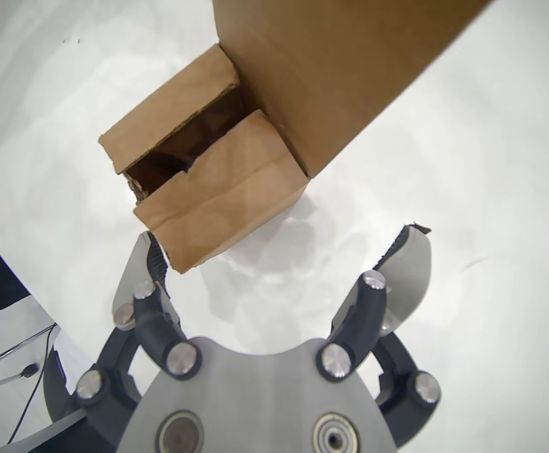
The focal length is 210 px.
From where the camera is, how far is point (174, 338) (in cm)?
6.7

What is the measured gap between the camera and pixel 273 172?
9.7cm

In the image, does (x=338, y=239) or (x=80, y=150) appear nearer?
(x=338, y=239)

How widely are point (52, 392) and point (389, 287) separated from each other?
829 millimetres

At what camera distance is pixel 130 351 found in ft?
0.27

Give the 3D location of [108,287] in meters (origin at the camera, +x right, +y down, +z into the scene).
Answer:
(-0.155, 0.065, 0.203)

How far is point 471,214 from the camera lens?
0.16 meters

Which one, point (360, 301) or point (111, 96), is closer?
point (360, 301)

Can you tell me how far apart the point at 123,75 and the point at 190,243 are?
207 mm

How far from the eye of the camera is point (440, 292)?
6.56 inches

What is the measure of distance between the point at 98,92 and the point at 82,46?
0.208 ft

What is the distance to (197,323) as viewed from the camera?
0.632 ft

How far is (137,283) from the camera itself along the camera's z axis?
0.09 metres

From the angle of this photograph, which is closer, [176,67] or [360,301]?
[360,301]

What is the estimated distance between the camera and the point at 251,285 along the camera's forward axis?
0.19 meters

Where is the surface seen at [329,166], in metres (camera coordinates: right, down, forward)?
(0.055, -0.047, 0.177)

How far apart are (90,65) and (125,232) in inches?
7.02
